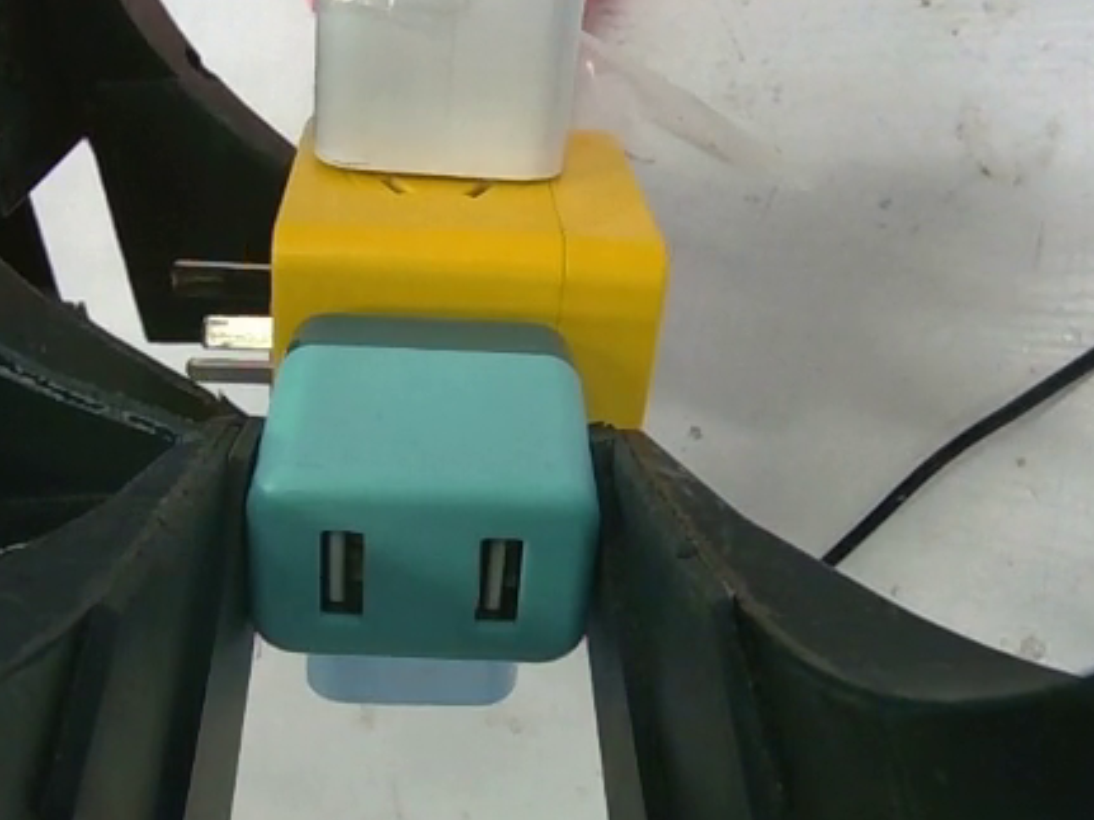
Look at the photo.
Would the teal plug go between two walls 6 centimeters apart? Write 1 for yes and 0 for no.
1
